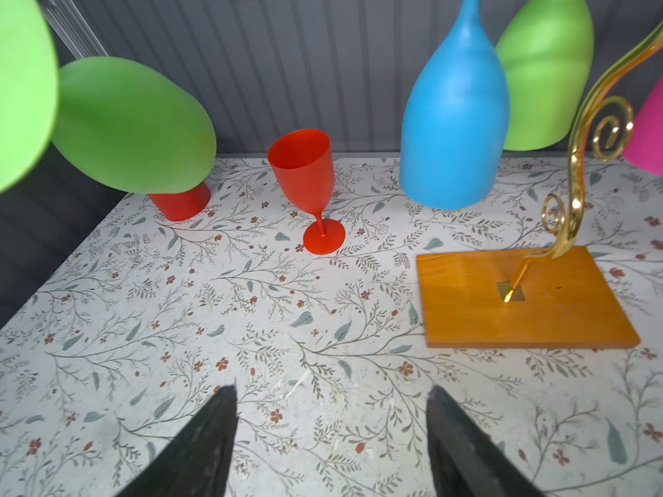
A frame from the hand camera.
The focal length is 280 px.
- Where along the depth axis is pixel (x=529, y=20), counting from the camera in centimeters? Use a full sentence.
- The depth at pixel (x=529, y=20) is 20.8 cm.
- Quick one: depth of the red plastic goblet at (x=303, y=172) in centimeters? Use a full sentence.
- The red plastic goblet at (x=303, y=172) sits 33.4 cm from the camera.
- Compare the depth of pixel (x=400, y=320) and pixel (x=513, y=402); which is closer to the camera? Use a full sentence.
- Checking pixel (x=400, y=320) against pixel (x=513, y=402), the one with less depth is pixel (x=513, y=402).
- For this image, is pixel (x=318, y=203) less than 73 cm away from the camera? Reply YES or NO.
- YES
